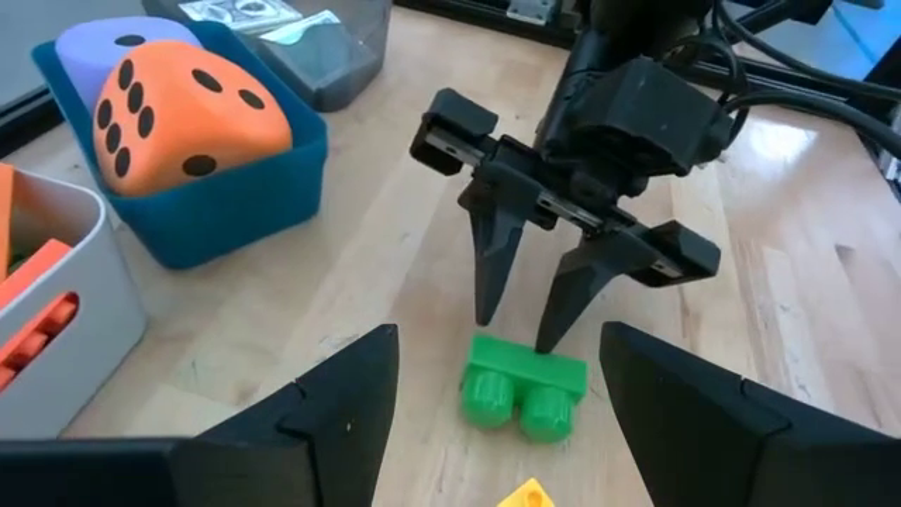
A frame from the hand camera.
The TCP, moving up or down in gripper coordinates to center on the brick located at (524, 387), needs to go 9.0 centimetres down.
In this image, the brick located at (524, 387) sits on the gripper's right.
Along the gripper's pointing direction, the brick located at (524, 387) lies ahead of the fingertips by 10.4 centimetres.
